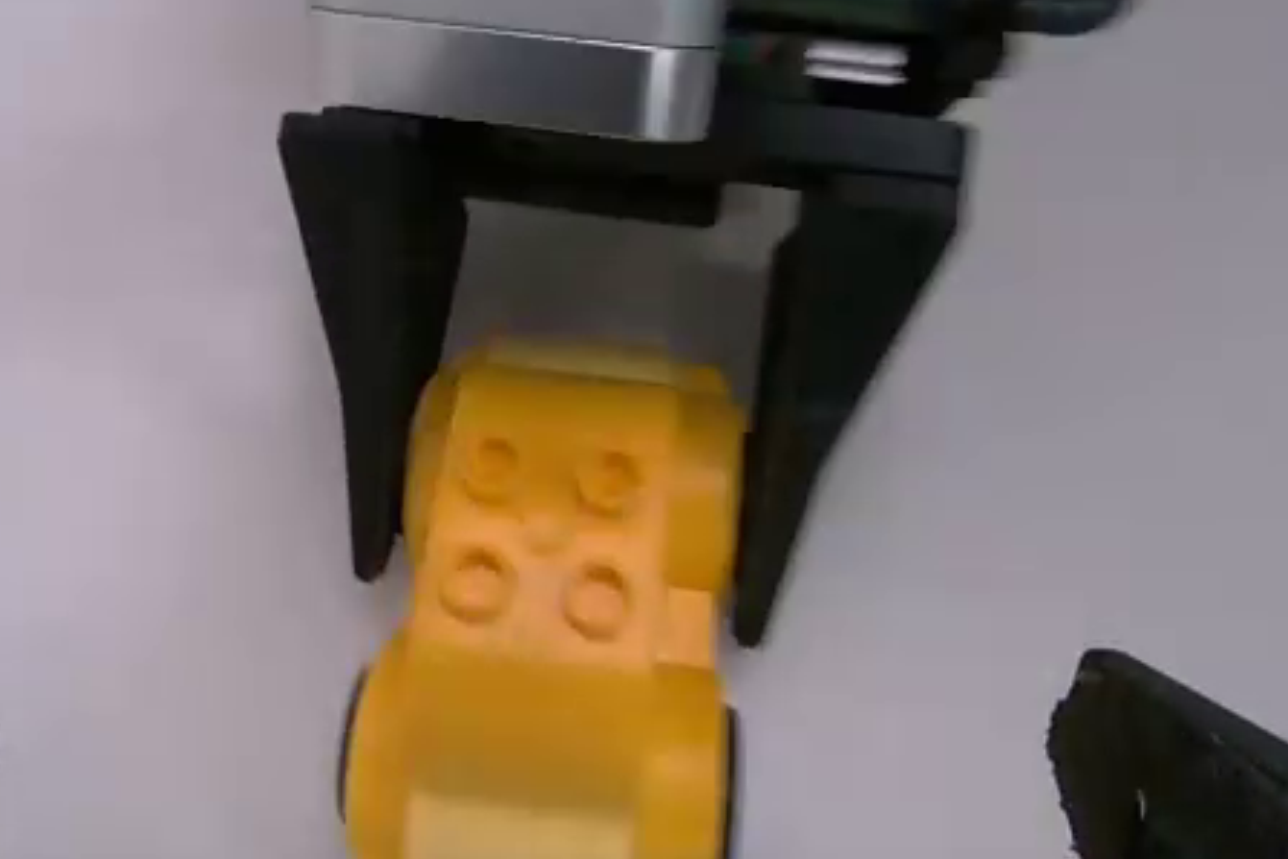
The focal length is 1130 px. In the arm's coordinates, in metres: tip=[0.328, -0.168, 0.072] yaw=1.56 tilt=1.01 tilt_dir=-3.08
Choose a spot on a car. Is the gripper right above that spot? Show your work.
Car: pixel (569, 598)
Spot straight below the gripper: (572, 820)
Gap right in the image ≈ 0.001 m
Gap up in the image ≈ 0.028 m
Image right, in the arm's axes = (cos(yaw), sin(yaw)) = (cos(1.56), sin(1.56)) = (0.011, 1.000)
Image up, in the arm's axes = (-sin(yaw), cos(yaw)) = (-1.000, 0.011)
Move = gap right * image right + gap up * image up = 0.001 * (0.011, 1.000) + 0.028 * (-1.000, 0.011) = (-0.028, 0.001) m
New position = tip + move = (0.328, -0.168) + (-0.028, 0.001) = (0.300, -0.167) m
Distance to move = sqrt((-0.028)^2 + 0.001^2) = 0.028 m
Lined up (within 0.02 m)? 0.028 >= 0.02, so no
